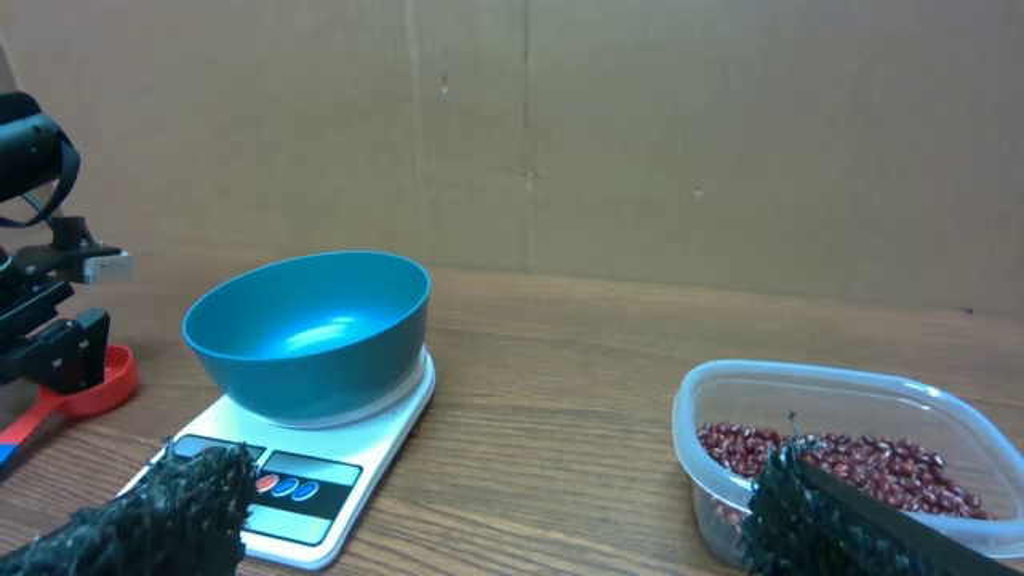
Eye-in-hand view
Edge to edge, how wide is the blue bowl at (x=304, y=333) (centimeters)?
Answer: Roughly 13.6 centimeters
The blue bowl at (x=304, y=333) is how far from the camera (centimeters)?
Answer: Roughly 43.4 centimeters
